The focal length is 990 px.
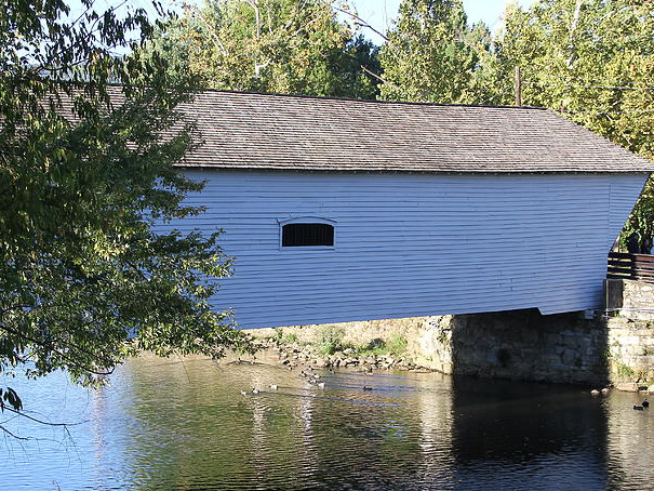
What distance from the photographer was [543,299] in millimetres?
21227

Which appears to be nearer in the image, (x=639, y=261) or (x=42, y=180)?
(x=42, y=180)

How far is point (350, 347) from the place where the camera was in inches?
1045

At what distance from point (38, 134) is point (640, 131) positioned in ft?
74.6

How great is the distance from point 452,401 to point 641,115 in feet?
34.6

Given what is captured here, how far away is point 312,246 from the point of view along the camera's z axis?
701 inches

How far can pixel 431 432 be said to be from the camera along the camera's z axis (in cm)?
1842

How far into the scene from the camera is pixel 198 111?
58.1 feet

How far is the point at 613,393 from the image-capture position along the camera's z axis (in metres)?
21.8

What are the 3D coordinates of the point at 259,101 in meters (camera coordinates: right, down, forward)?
(-1.30, -2.79, 19.04)

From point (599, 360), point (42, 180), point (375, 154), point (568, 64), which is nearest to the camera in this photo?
point (42, 180)

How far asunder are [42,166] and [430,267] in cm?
1292

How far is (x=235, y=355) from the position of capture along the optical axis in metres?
26.7

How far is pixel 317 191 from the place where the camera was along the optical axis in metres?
17.6

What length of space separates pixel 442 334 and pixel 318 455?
931 cm

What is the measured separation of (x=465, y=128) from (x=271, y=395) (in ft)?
23.1

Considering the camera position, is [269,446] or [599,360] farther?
[599,360]

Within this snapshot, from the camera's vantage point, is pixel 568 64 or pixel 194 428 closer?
pixel 194 428

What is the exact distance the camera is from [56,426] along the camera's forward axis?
1758 cm

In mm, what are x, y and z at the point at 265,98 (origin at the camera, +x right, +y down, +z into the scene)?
(-1204, -2860, 19226)

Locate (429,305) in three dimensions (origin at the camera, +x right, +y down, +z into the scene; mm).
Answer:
(2015, 1178, 19463)

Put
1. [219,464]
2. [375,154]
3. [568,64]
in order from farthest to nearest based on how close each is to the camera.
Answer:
[568,64] > [375,154] > [219,464]

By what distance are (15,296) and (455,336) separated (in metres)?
16.9
